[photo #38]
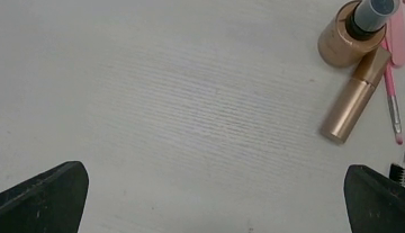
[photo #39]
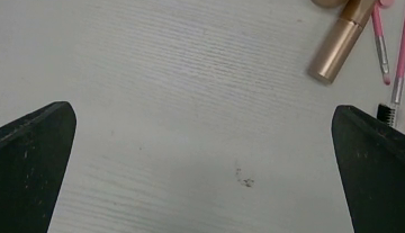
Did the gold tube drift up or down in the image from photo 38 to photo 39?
up
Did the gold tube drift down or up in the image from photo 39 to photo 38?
down
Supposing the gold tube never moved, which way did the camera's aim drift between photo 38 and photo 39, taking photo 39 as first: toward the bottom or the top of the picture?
the top
